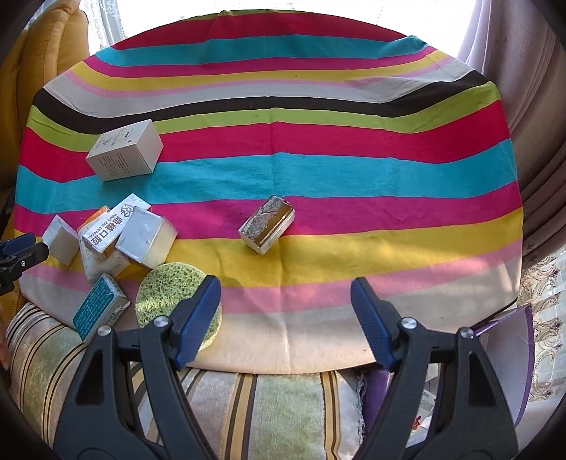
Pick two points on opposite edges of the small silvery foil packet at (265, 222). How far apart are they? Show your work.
True size ≈ 2.9 cm
Edges: (255, 212), (280, 236)
Apparent size = √((280 - 255)² + (236 - 212)²) = 35 px
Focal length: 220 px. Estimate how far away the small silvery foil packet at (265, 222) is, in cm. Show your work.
Distance from the camera = focal length · true size / apparent size = 220 · 2.9 / 35 = 18.2 cm
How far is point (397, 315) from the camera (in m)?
0.077
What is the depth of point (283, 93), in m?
0.336
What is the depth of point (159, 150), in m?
0.244
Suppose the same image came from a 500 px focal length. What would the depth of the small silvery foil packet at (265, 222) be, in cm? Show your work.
Distance from the camera = focal length · true size / apparent size = 500 · 2.9 / 35 = 41.4 cm
